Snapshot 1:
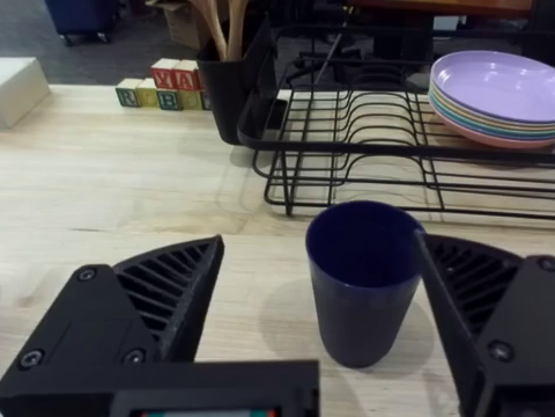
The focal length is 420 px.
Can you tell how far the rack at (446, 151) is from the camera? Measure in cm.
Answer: ~33.6 cm
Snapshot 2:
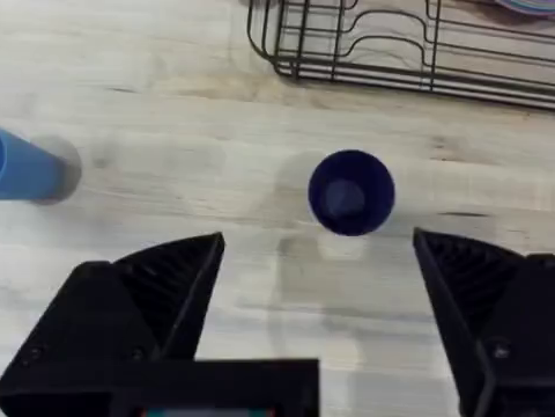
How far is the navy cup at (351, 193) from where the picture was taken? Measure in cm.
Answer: ~46.4 cm
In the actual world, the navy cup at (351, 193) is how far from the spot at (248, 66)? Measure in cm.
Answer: ~18.5 cm
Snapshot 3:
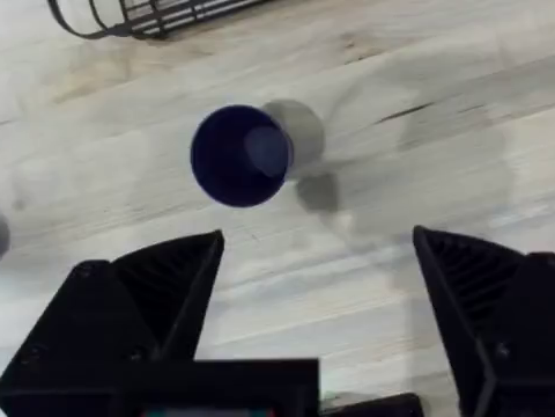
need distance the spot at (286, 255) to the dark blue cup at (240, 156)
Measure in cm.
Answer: ~10.8 cm
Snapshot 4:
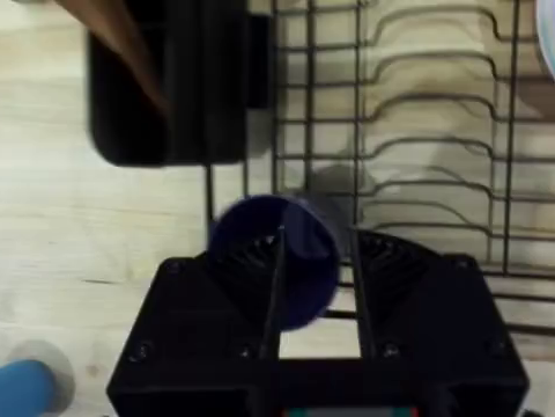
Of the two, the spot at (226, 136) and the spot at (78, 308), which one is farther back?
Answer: the spot at (78, 308)
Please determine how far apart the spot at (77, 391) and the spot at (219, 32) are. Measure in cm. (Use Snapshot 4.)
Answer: ~35.8 cm
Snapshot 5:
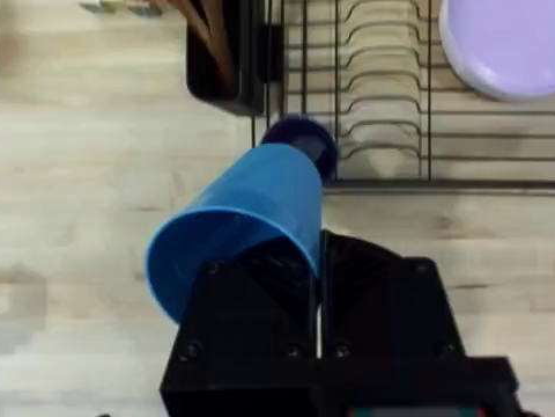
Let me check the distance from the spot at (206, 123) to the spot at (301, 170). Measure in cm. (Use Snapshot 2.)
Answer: ~12.0 cm
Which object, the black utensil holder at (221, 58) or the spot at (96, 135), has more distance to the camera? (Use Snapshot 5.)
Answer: the spot at (96, 135)
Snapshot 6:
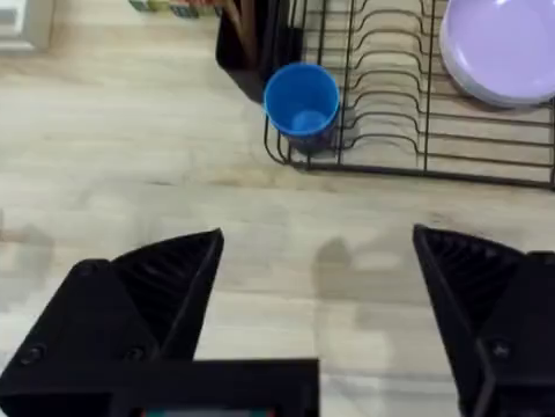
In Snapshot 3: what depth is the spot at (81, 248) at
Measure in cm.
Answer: ~46.7 cm
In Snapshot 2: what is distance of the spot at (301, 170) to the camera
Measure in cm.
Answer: ~47.2 cm
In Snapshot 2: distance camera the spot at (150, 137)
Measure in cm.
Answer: ~48.7 cm
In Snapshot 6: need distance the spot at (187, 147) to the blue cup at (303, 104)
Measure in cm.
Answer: ~17.6 cm
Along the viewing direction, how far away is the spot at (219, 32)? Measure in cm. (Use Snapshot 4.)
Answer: ~27.2 cm
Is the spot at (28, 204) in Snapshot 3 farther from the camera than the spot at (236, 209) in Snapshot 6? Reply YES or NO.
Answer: NO
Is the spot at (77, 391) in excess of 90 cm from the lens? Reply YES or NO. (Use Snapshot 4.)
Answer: NO
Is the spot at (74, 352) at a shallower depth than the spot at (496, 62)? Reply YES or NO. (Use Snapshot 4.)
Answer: NO
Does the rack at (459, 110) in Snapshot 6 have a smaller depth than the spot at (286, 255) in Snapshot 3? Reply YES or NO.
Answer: NO
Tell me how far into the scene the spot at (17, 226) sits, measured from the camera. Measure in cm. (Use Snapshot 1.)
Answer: ~44.1 cm
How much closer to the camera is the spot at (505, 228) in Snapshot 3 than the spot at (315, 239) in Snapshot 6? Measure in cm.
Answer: 15.3 cm
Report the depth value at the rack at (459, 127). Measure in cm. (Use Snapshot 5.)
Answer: ~49.1 cm
